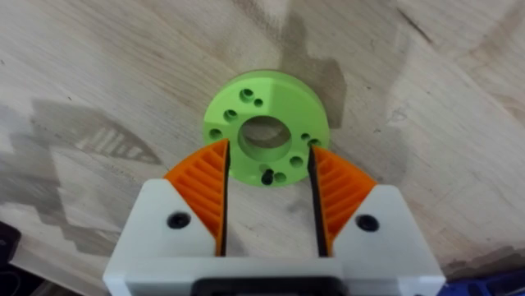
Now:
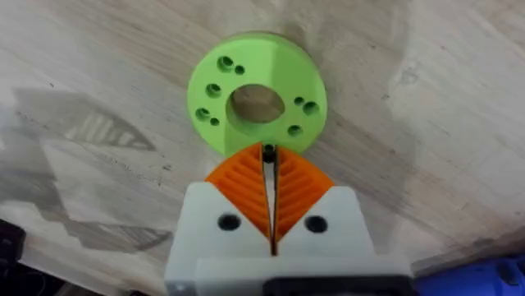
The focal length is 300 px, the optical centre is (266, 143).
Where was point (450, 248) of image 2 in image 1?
hidden
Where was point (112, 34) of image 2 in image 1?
[134, 58]
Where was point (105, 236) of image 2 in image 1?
[102, 242]
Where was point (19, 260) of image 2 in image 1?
[10, 261]
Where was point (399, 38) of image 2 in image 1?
[391, 82]
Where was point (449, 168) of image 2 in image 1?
[429, 196]
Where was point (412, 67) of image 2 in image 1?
[401, 107]
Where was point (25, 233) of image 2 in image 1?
[21, 235]
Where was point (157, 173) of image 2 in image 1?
hidden
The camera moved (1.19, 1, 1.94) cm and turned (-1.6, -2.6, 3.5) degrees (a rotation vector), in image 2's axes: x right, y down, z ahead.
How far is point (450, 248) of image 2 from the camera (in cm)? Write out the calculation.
Match in image 1: hidden, so can't triangulate
Depth ≈ 26.5 cm
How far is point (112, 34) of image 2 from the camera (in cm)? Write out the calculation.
Match in image 1: (134, 58)
Lens distortion: small
Without the rotation = (134, 58) rotated by (1.6, 2.6, -3.5) degrees = (144, 58)
Shift in x = 144 - 112 = 32 px
Pixels from centre = 144 - 266 = -122 px
Depth = (focal length * move right - pixels from centre * move ahead) / shift = (300 * 1.19 - (-122) * 1.94) / 32 = (357 - (-236.68)) / 32 = 593.68 / 32 = 18.6 cm
